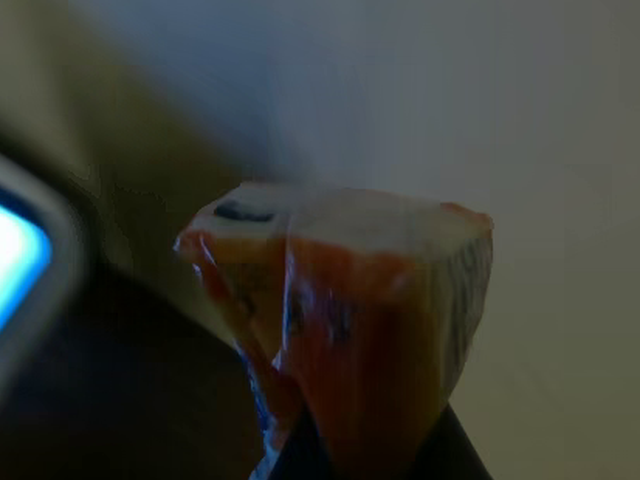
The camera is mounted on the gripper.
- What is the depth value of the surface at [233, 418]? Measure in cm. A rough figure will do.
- 29 cm.
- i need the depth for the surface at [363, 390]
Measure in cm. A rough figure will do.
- 7 cm.
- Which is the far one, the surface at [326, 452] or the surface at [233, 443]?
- The surface at [233, 443].
